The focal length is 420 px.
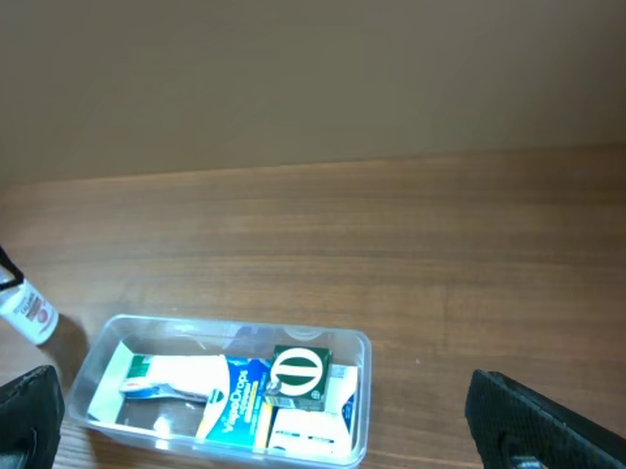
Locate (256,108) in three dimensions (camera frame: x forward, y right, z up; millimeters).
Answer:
(738, -101, 221)

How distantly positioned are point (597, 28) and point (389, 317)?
0.48m

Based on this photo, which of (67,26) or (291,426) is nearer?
(291,426)

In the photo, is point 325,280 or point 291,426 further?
point 325,280

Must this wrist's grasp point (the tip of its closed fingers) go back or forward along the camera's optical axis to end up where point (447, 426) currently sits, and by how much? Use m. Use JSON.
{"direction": "forward", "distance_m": 0.368}

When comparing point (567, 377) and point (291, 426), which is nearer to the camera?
point (291, 426)

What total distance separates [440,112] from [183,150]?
478mm

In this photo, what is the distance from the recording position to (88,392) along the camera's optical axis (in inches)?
18.16

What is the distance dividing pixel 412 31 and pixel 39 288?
72.5 cm

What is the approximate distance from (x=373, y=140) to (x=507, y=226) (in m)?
0.27

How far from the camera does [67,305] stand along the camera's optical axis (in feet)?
2.13

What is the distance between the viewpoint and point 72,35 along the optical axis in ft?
2.16

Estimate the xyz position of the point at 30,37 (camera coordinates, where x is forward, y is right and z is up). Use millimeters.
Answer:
(664, -474, 332)

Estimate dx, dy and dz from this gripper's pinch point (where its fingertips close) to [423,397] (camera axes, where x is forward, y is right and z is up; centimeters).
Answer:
(39.3, 13.1, -15.0)

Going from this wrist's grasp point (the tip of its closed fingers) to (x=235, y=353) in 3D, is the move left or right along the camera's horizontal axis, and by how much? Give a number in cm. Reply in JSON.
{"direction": "left", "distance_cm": 8.8}

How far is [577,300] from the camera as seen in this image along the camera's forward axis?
548mm

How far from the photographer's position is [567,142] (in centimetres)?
74.0

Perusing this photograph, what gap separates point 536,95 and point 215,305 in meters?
0.59

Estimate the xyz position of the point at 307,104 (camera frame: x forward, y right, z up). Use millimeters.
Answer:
(724, -11, 222)

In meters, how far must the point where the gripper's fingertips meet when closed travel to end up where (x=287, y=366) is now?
0.38

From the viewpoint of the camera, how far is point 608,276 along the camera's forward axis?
56.7 cm

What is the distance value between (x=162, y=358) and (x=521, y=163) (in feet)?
2.10

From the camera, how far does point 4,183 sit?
36.74 inches

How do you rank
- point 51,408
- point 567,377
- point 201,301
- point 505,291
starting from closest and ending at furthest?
point 51,408, point 567,377, point 505,291, point 201,301

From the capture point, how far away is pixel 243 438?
44.1cm

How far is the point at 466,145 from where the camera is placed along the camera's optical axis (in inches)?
29.92

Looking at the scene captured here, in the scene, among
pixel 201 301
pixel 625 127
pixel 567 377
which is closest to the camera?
pixel 567 377
